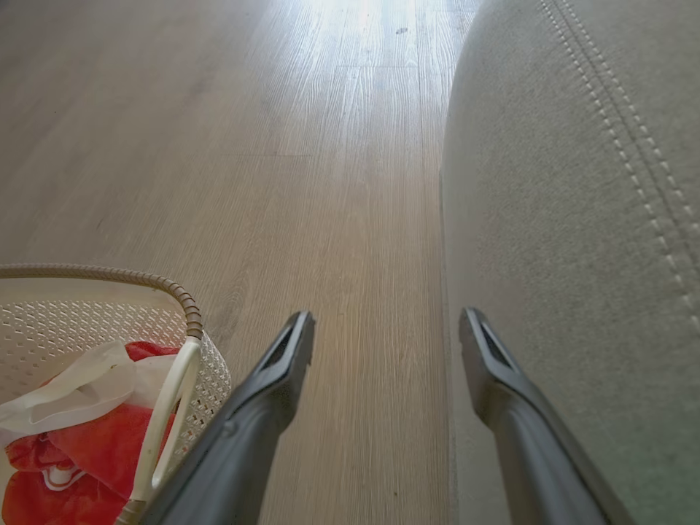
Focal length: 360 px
The estimated depth of pixel column 665, row 339 from the camera is 3.6 in.
The z-distance from the camera to pixel column 189, row 92 is 31.0 in.
The distance from the camera to pixel column 90, row 234 comes out to 23.1 in.
